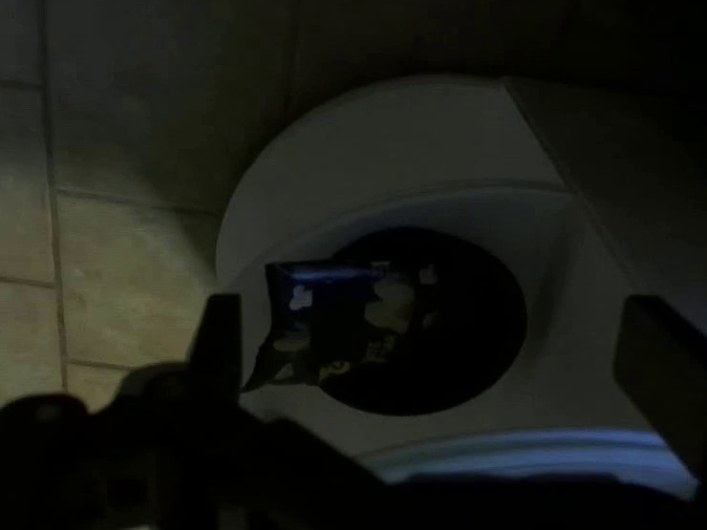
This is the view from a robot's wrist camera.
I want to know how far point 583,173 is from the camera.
About 588 mm
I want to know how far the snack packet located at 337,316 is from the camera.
About 525 mm
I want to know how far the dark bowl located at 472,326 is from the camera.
About 569 mm
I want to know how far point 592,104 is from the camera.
About 777 mm
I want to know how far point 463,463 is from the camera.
About 336 mm
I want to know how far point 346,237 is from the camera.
About 559 mm
